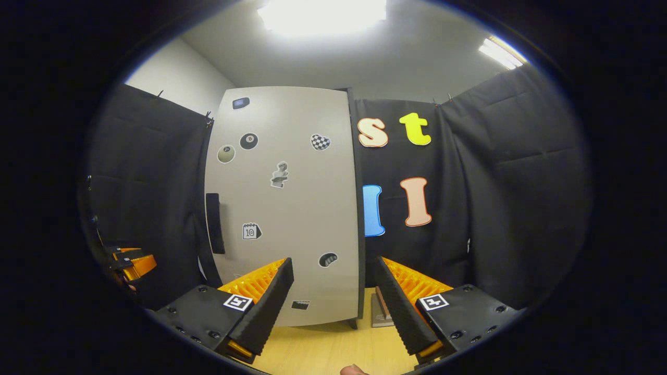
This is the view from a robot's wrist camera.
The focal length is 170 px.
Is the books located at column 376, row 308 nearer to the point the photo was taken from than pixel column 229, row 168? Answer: no
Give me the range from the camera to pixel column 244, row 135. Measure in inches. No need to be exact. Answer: 13
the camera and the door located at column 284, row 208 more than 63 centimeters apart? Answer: no
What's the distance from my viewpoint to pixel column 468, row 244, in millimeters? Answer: 652
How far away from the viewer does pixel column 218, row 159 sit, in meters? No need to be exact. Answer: 0.32
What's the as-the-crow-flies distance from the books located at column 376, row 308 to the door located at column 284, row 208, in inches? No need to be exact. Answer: 23
